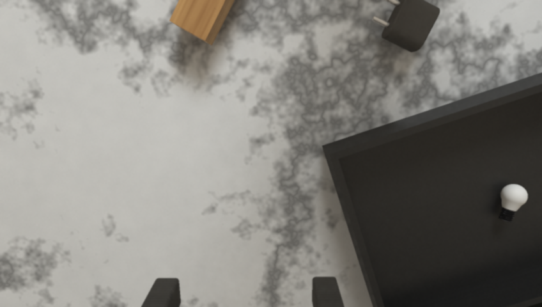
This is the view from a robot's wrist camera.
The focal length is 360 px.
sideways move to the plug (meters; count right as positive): +0.123
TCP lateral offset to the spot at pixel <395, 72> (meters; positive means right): +0.122
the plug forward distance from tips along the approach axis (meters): 0.208
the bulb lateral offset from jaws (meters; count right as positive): +0.231
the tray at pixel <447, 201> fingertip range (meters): 0.290
